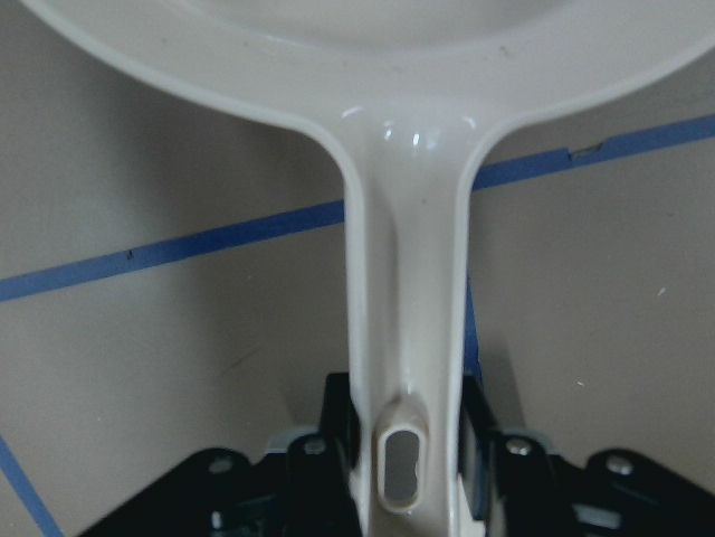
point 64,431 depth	24.6 cm.
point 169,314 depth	23.1 cm.
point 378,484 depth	13.9 cm.
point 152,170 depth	20.9 cm.
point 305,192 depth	21.8 cm.
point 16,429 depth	24.4 cm.
